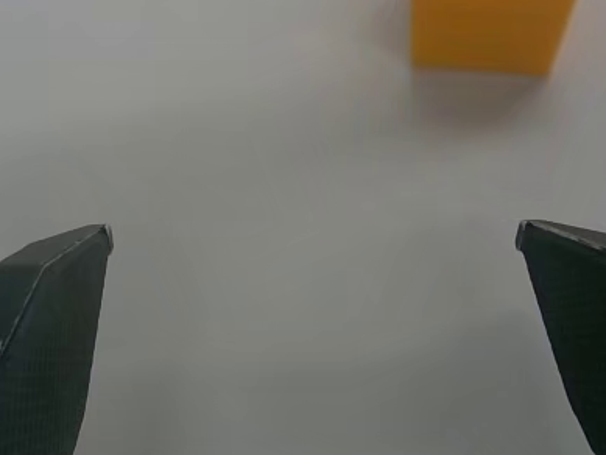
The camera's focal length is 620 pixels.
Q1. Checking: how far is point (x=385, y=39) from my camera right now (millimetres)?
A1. 146

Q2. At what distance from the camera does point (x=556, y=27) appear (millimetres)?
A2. 128

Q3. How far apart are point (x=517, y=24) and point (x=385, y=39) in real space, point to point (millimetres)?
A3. 30

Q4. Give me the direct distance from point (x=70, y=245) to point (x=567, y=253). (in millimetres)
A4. 69

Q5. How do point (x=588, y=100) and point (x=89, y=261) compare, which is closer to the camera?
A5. point (x=89, y=261)

